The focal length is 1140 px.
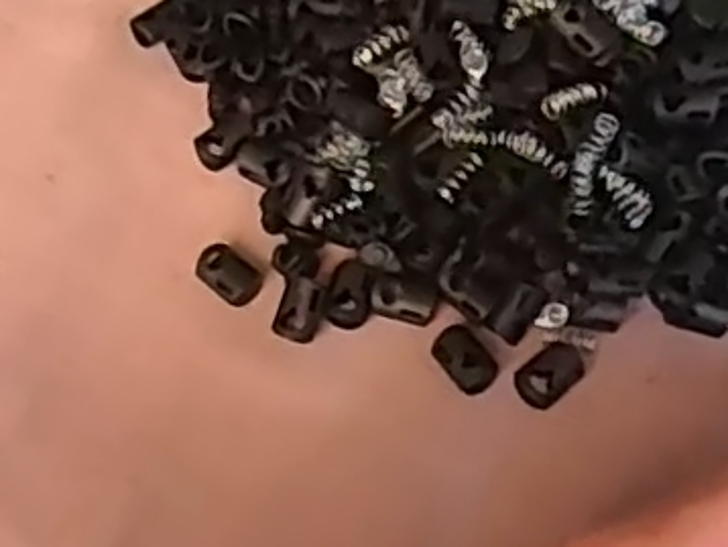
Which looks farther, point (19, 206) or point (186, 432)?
point (19, 206)

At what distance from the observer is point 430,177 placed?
339 mm

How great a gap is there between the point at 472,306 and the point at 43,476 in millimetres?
137

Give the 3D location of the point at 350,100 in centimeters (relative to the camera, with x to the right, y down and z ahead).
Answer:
(-0.4, -5.2, 34.6)

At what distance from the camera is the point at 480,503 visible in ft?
1.054

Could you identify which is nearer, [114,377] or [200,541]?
[200,541]

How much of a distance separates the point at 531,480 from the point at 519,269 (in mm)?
62

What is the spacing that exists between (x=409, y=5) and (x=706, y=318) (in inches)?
5.26

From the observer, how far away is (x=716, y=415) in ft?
1.075

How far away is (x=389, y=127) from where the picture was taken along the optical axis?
1.147 feet

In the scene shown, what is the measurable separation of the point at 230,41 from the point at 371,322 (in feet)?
0.352

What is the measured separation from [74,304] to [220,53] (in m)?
0.095

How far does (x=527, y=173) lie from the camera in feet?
1.076

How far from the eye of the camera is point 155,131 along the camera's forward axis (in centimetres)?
38.1

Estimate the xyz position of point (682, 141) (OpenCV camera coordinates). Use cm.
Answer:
(9.4, -3.9, 33.4)

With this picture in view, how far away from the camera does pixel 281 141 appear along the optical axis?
0.377m

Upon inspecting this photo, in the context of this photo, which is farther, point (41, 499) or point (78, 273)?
point (78, 273)

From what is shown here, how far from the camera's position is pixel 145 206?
0.372 meters

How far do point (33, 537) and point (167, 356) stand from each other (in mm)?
65

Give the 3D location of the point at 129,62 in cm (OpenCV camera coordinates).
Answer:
(-8.1, -7.3, 39.3)

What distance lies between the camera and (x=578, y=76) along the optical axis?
1.078 ft
